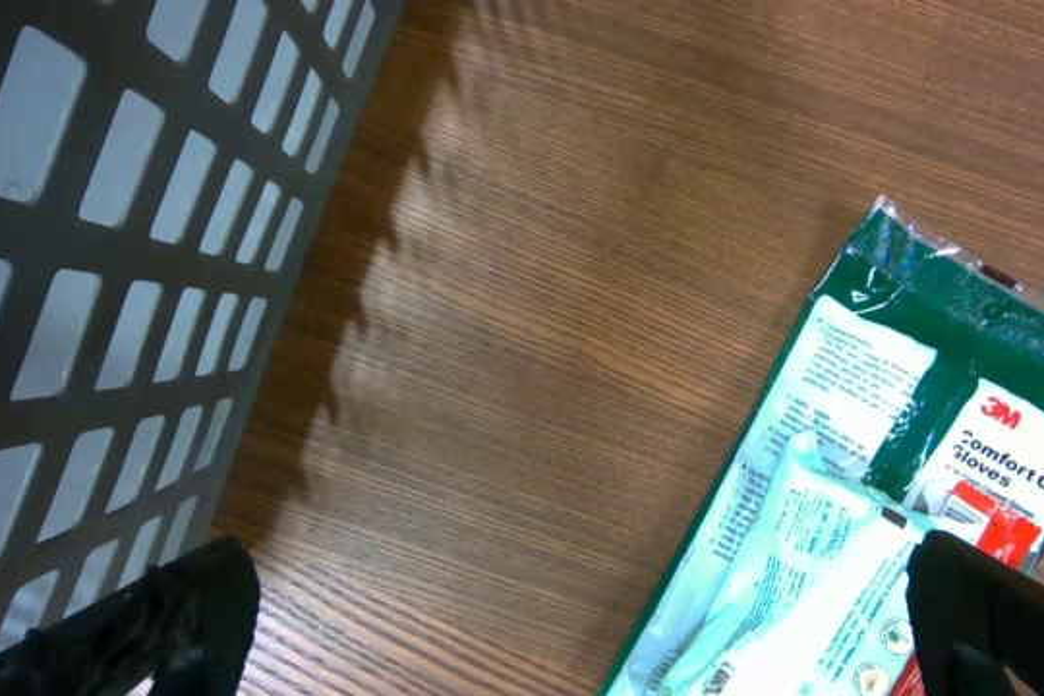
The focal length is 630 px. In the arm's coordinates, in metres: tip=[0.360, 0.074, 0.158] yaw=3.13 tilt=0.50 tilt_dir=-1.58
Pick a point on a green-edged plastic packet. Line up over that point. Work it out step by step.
Green-edged plastic packet: at (936, 424)
Going straight down, the gripper lands at: (582, 446)
Offset right in the picture ~ 0.143 m
Offset up in the picture ~ 0.011 m
Picture right, in the arm's axes = (cos(yaw), sin(yaw)) = (cos(3.13), sin(3.13)) = (-1.000, 0.012)
Picture up, in the arm's axes = (-sin(yaw), cos(yaw)) = (-0.012, -1.000)
Move = offset right * picture right + offset up * picture up = 0.143 * (-1.000, 0.012) + 0.011 * (-0.012, -1.000) = (-0.143, -0.009) m
New position = tip + move = (0.360, 0.074) + (-0.143, -0.009) = (0.217, 0.065) m
Distance to move = sqrt((-0.143)**2 + (-0.009)**2) = 0.143 m
Lined up to begin with (within 0.02 m)? 0.143 >= 0.02, so no
